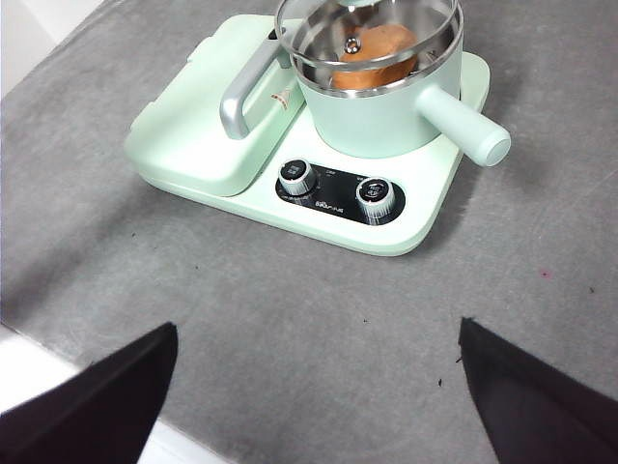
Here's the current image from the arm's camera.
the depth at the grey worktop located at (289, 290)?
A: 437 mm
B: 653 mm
A: 437 mm
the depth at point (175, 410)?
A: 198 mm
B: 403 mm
B: 403 mm
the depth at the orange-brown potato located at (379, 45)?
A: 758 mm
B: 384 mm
B: 384 mm
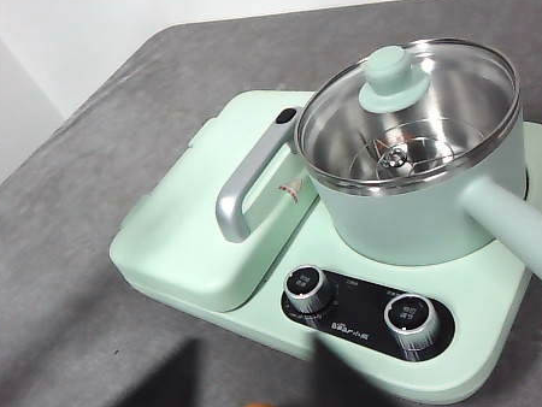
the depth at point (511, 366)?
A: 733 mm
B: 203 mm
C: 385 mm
C: 385 mm
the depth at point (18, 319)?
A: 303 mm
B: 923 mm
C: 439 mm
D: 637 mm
D: 637 mm
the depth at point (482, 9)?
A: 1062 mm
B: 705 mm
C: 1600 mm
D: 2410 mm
B: 705 mm
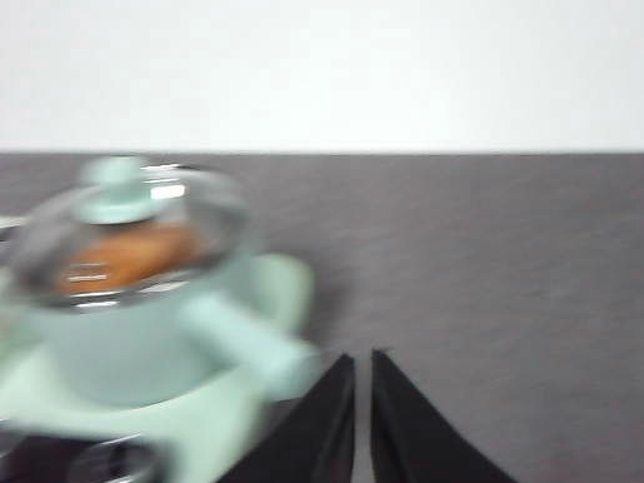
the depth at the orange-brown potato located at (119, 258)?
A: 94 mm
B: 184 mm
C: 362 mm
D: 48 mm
C: 362 mm
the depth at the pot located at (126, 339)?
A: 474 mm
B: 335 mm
B: 335 mm
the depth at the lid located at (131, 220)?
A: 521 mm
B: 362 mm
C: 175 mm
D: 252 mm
B: 362 mm
